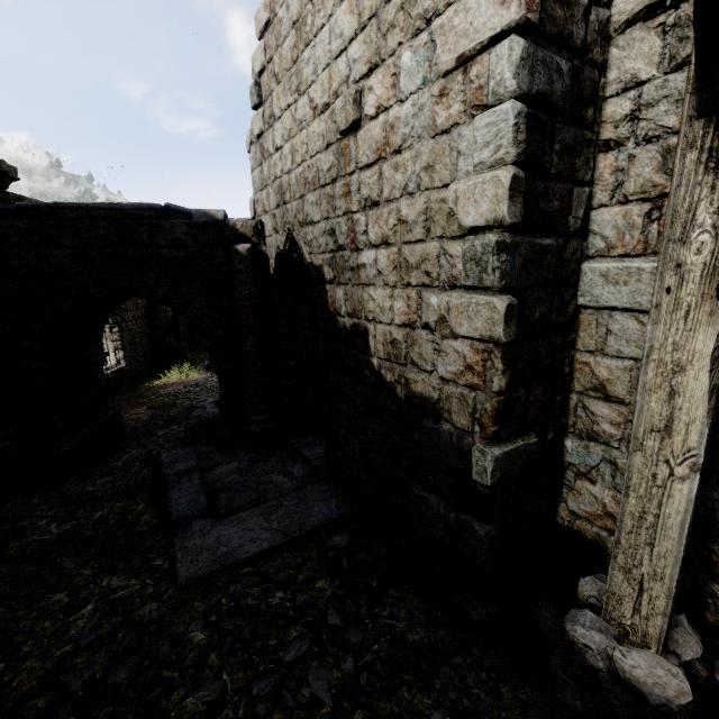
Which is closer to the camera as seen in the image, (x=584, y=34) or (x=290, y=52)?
(x=584, y=34)

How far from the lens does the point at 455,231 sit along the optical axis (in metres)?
2.90

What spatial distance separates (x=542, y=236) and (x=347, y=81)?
111 inches

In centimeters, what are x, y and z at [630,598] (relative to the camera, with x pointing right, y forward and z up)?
(152, 201, -134)

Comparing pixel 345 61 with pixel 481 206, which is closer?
pixel 481 206

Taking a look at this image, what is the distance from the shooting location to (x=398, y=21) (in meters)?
3.15

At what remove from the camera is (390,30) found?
325 centimetres

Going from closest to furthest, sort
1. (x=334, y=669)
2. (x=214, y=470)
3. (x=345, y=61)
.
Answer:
(x=334, y=669) < (x=345, y=61) < (x=214, y=470)

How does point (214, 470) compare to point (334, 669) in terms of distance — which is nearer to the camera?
point (334, 669)

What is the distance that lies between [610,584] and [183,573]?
163 inches

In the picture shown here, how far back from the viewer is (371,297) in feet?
13.6

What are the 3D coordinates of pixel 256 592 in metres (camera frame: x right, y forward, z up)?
(-1.11, 3.87, -2.51)

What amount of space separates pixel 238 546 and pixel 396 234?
4108mm

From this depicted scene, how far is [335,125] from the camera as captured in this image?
4.25 m

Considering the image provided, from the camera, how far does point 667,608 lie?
1891 millimetres

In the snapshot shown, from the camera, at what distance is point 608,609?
6.94 feet

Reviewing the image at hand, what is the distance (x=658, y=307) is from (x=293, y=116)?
527cm

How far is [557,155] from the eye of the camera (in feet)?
8.96

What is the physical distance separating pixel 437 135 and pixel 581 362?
7.83ft

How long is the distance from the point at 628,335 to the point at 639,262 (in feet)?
1.93

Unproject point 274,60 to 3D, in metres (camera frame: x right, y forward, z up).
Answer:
(-1.27, 5.40, 4.50)

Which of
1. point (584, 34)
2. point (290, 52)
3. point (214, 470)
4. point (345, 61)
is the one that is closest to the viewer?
point (584, 34)

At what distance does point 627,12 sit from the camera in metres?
2.66
